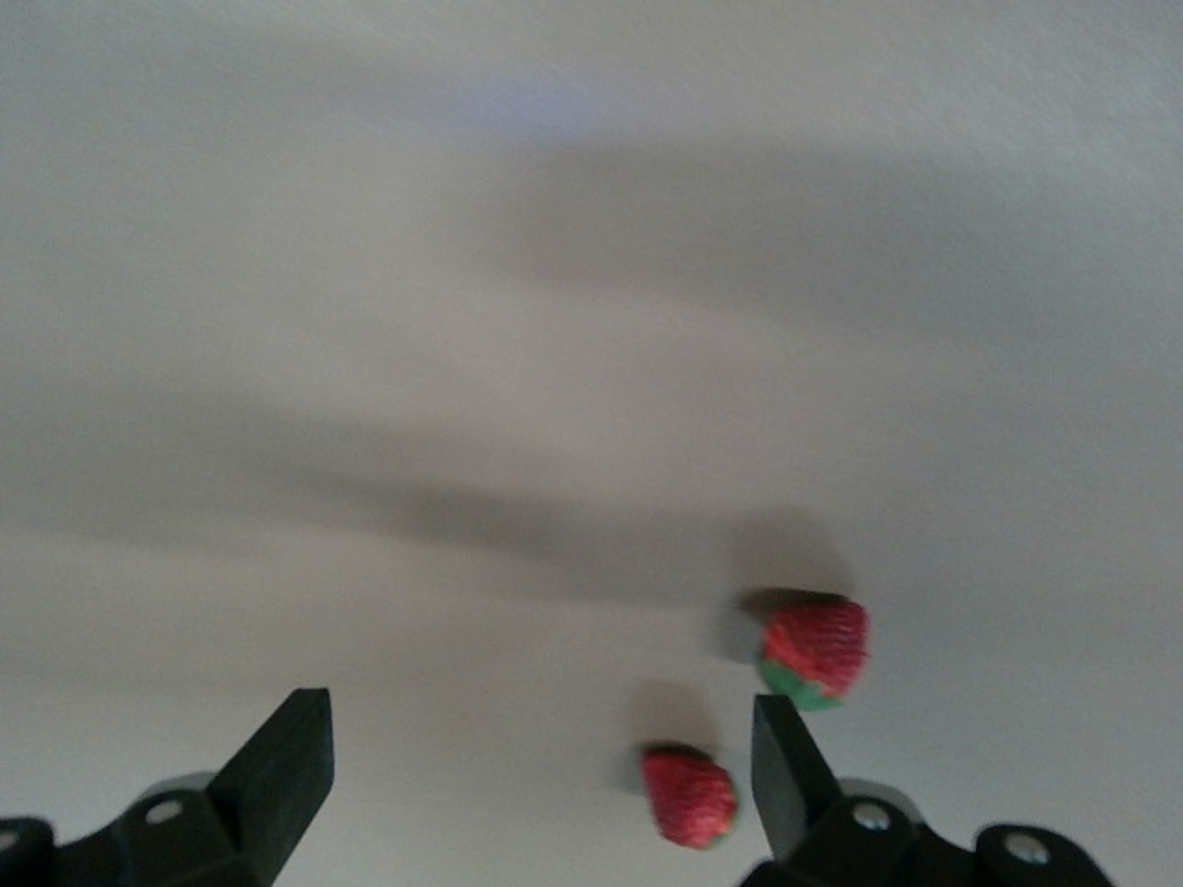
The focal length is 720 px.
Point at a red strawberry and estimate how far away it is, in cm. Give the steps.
Position in the image: (688, 786)
Edge pixels: (652, 804), (732, 784)
Span in the image = √((732 - 652)² + (804 - 784)²) = 82 px
Actual span ≈ 3.0 cm
Distance from the camera = focal length × actual span / span in the image = 720 × 3.0 / 82 = 26.3 cm
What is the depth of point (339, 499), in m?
0.22
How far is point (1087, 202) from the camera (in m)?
0.18
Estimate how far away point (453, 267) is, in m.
0.19
